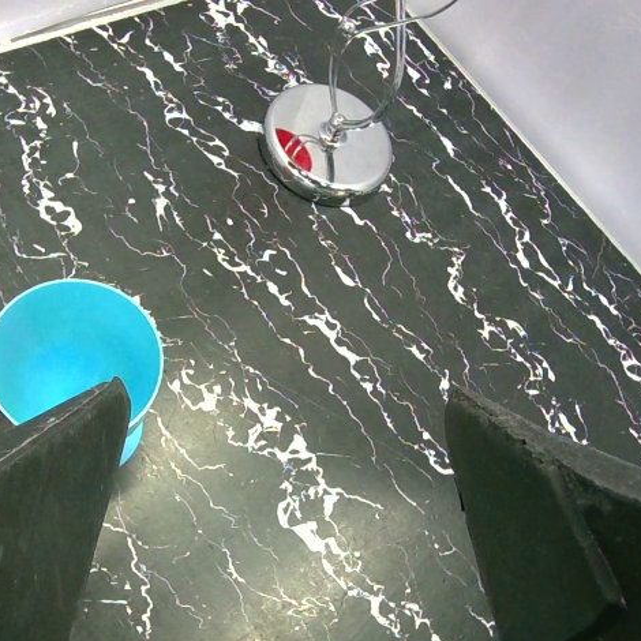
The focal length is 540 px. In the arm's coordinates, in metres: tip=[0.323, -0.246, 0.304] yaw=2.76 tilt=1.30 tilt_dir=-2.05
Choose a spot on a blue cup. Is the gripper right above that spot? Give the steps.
Blue cup: pixel (71, 334)
Spot straight below the gripper: (169, 503)
Offset right in the image ≈ -0.077 m
Offset up in the image ≈ 0.082 m
Image right, in the arm's axes = (cos(yaw), sin(yaw)) = (cos(2.76), sin(2.76)) = (-0.928, 0.372)
Image up, in the arm's axes = (-sin(yaw), cos(yaw)) = (-0.372, -0.928)
Move = offset right × image right + offset up × image up = -0.077 × (-0.928, 0.372) + 0.082 × (-0.372, -0.928) = (0.041, -0.105) m
Goal = tip + move = (0.323, -0.246) + (0.041, -0.105) = (0.364, -0.351) m
Length of the move = √(0.041² + (-0.105)²) = 0.113 m
Lined up (within 0.02 m)? 0.113 ≥ 0.02, so no
